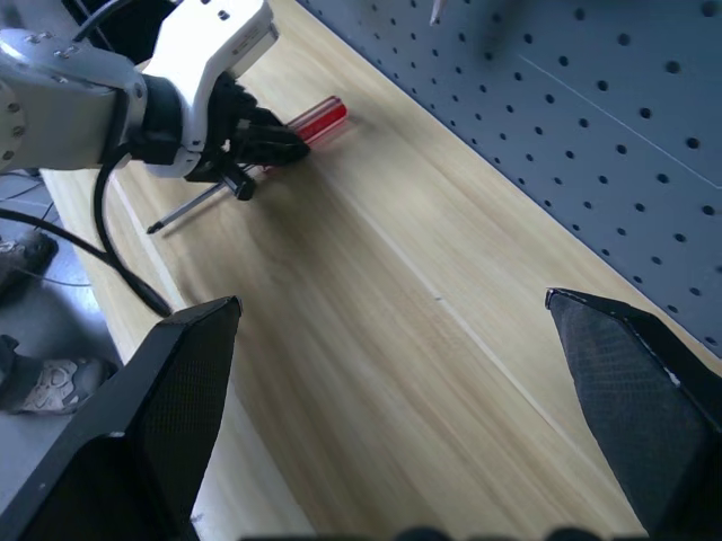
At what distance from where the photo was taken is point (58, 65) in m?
0.201

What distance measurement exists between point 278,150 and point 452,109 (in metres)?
0.134

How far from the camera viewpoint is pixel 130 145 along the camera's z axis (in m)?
0.234

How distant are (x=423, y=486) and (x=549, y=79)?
233 millimetres

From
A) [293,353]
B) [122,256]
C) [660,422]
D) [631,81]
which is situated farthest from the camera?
[122,256]

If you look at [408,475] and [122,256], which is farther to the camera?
[122,256]

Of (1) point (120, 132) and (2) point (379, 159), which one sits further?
(2) point (379, 159)

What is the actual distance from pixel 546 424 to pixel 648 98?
176mm

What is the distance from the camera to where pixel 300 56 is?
1.352 ft

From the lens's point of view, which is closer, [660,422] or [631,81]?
[660,422]

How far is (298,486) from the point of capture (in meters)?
0.248

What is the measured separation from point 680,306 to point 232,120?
0.953 ft

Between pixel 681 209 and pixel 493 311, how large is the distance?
4.47 inches

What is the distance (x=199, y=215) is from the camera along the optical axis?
339mm

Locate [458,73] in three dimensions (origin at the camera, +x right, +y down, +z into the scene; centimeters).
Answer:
(7.0, -13.5, 30.3)

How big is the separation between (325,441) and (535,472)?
0.118 metres

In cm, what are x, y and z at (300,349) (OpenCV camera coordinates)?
(-3.6, 5.0, 28.3)

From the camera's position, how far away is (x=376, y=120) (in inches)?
14.31

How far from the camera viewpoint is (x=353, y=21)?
1.260 ft

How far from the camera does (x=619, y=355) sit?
0.077 meters

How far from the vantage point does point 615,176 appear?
0.242 metres

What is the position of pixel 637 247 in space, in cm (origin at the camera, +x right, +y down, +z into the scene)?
(16.6, -1.4, 25.9)

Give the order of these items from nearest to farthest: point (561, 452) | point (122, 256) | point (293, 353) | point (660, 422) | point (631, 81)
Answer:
1. point (660, 422)
2. point (631, 81)
3. point (561, 452)
4. point (293, 353)
5. point (122, 256)
